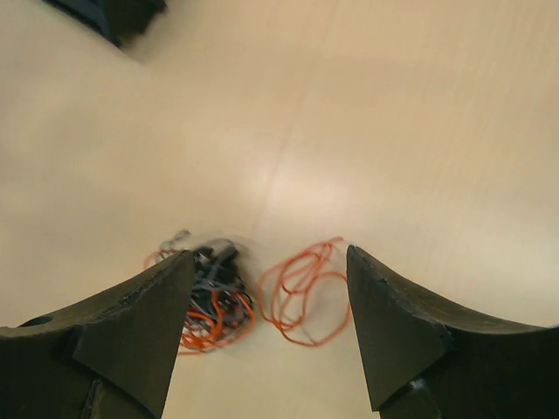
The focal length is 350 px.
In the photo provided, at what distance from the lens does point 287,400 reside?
250 mm

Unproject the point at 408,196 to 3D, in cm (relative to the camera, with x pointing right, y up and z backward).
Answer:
(8.8, 1.1, -24.0)

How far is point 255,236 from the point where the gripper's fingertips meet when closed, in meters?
0.125

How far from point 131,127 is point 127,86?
0.043m

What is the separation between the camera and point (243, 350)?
26.6 centimetres

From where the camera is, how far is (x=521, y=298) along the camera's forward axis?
211mm

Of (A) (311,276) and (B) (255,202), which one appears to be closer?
(A) (311,276)

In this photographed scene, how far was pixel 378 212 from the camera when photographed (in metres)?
0.245

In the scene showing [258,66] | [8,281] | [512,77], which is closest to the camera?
[512,77]

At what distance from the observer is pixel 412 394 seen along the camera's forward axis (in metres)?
0.076

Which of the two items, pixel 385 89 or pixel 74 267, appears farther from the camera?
pixel 74 267

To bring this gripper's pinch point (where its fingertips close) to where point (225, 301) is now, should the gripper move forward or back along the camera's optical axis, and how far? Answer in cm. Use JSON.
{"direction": "forward", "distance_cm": 9.0}

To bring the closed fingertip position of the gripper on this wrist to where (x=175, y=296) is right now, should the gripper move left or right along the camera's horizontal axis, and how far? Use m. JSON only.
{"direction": "left", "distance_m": 0.032}

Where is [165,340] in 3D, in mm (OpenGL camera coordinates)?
(-38, -42, -112)

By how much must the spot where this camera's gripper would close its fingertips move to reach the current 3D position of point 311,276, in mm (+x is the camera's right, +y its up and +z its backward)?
(27, -28, -106)

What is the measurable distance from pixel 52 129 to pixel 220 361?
29.8 centimetres

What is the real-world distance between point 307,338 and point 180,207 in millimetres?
152

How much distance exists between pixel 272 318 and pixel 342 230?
85 millimetres

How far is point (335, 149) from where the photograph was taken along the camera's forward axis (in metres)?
0.261

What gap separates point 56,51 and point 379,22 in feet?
1.124

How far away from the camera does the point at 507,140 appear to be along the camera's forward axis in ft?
0.734

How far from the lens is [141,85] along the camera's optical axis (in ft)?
1.081

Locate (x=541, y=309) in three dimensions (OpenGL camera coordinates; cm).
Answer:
(15.8, -5.9, -20.7)

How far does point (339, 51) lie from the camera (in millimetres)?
269

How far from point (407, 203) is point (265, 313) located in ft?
0.434

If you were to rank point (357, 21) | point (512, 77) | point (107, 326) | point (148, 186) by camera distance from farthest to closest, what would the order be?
point (148, 186) → point (357, 21) → point (512, 77) → point (107, 326)

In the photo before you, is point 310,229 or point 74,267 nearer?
point 310,229
